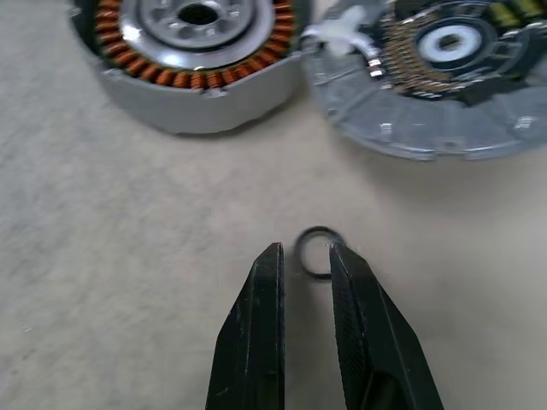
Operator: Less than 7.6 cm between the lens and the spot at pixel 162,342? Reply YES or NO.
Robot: NO
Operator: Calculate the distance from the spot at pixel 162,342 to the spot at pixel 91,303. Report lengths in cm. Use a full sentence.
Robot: A string stretched from the spot at pixel 162,342 to the spot at pixel 91,303 would measure 2.6 cm.
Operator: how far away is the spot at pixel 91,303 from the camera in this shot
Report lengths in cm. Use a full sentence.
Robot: The camera depth at the spot at pixel 91,303 is 10.4 cm.
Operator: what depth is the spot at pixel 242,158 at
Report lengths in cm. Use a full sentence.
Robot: The distance between the lens and the spot at pixel 242,158 is 12.5 cm.
